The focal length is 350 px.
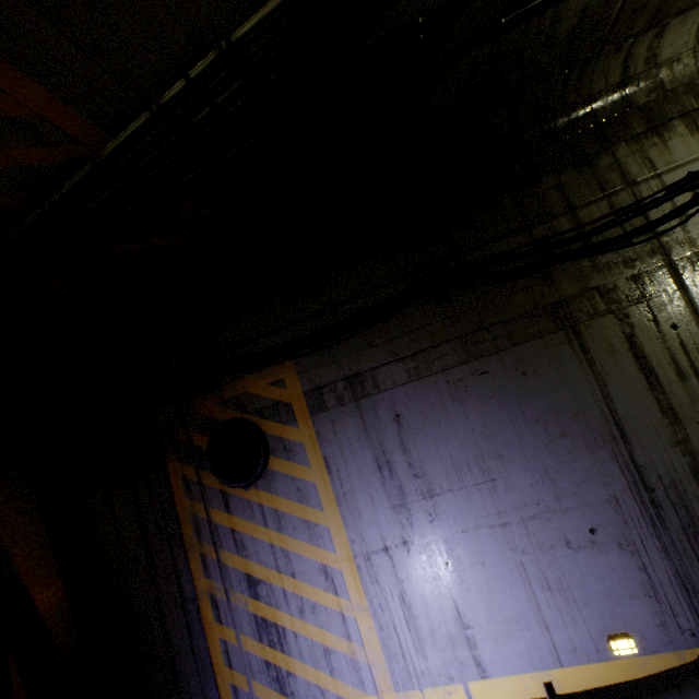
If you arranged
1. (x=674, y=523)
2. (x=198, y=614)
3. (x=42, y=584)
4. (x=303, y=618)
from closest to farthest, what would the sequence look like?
(x=674, y=523) < (x=303, y=618) < (x=198, y=614) < (x=42, y=584)

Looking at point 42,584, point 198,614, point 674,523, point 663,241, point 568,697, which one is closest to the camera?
point 568,697

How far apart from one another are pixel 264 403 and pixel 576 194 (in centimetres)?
408

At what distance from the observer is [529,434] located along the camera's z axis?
349cm

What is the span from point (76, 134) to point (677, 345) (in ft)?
17.0

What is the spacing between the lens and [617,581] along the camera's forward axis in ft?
10.5

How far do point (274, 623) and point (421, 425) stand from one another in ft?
9.27

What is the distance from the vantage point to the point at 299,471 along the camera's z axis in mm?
4066

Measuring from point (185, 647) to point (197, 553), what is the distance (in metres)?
1.11

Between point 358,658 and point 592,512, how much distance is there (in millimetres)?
2832

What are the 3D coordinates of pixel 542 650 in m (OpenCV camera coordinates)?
(1.82, 2.84, 3.30)

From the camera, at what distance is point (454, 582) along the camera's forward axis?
3543 mm

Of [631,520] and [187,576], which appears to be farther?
[187,576]

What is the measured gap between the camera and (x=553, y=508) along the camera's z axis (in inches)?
133

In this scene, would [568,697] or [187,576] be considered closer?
[568,697]

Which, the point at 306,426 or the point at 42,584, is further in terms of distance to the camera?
the point at 42,584

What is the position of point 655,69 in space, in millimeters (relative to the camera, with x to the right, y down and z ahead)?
(2991, -2735, 3412)

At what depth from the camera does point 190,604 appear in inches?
168

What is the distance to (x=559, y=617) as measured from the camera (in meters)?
3.29

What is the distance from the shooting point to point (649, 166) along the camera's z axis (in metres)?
3.43

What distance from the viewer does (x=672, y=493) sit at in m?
3.15

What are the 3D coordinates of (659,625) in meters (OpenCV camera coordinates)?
(2.74, 2.44, 3.09)

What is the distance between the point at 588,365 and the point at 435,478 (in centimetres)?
189
